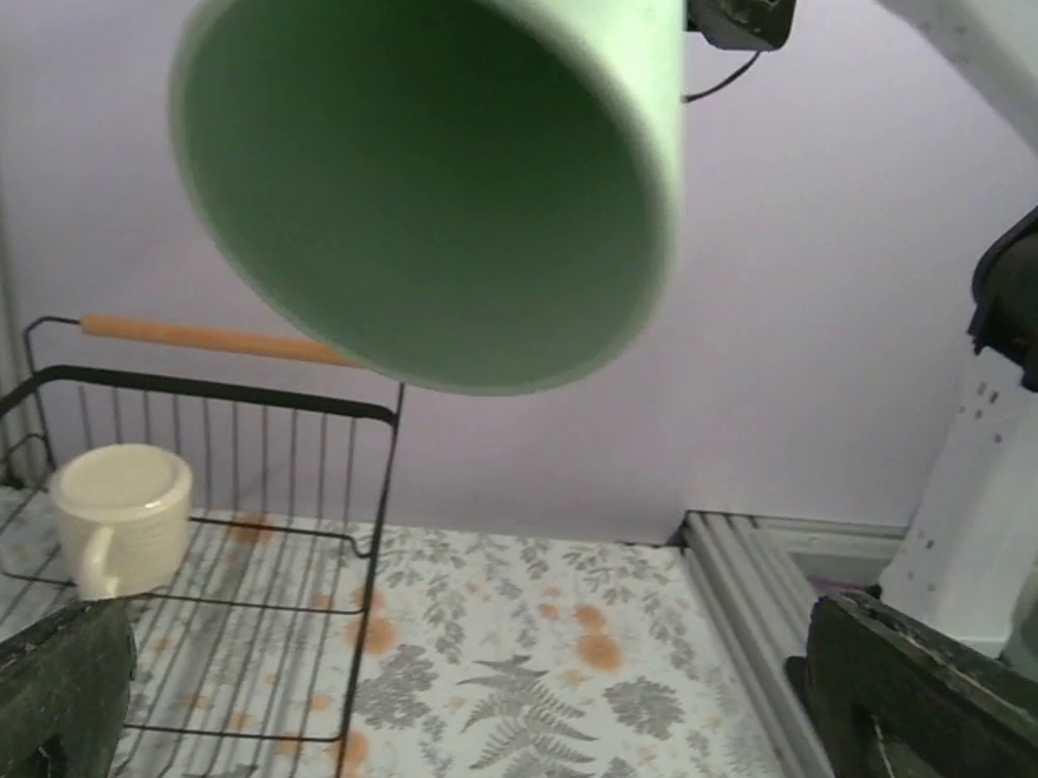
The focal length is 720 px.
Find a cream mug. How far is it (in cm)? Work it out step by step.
Location: (122, 487)
Opposite edges: (114, 445), (140, 592)
Apparent size = √((140 − 114)² + (592 − 445)²) = 149 px
Actual size ≈ 12.0 cm
Distance = focal length × actual size / apparent size = 720 × 12.0 / 149 = 58.0 cm
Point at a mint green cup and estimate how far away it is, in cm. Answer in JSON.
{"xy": [485, 215], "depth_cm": 15.3}
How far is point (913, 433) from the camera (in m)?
0.794
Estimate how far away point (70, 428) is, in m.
0.725
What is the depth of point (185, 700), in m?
0.520
